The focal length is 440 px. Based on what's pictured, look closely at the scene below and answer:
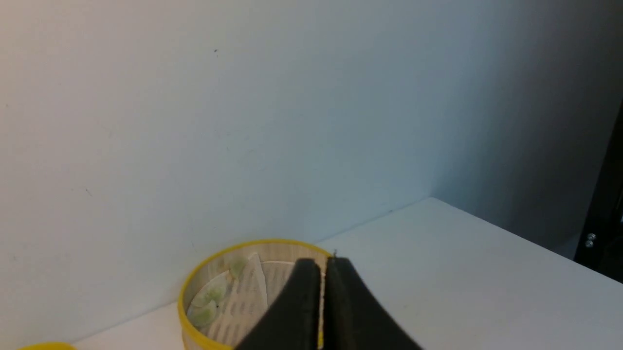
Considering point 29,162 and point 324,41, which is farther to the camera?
point 324,41

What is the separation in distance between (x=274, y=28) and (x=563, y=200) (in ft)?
4.634

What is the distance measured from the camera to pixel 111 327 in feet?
2.174

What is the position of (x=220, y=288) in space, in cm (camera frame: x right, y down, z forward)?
(-14.6, 16.9, 69.2)

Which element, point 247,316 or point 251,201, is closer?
point 247,316

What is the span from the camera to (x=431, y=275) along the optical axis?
79.9cm

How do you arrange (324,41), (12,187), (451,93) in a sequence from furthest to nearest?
(451,93), (324,41), (12,187)

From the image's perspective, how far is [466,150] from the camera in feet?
3.586

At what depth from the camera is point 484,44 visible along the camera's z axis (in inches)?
38.28

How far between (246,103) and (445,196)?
0.644 meters

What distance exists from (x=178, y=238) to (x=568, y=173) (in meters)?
1.432

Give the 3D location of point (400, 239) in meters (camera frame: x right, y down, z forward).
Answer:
(0.180, 0.122, 0.907)

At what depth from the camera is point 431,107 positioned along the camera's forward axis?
3.111ft

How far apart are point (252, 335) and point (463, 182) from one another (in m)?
1.135

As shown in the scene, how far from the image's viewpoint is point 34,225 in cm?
54.9

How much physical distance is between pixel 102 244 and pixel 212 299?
179 mm

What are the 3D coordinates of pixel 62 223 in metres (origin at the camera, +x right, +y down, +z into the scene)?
(-0.324, 0.055, 0.569)

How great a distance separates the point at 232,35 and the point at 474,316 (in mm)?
570

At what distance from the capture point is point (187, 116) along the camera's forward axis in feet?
2.038

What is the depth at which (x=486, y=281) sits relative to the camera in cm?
79.0

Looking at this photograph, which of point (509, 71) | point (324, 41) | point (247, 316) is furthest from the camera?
point (509, 71)

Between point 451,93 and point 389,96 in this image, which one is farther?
point 451,93

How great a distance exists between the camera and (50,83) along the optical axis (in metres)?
0.505
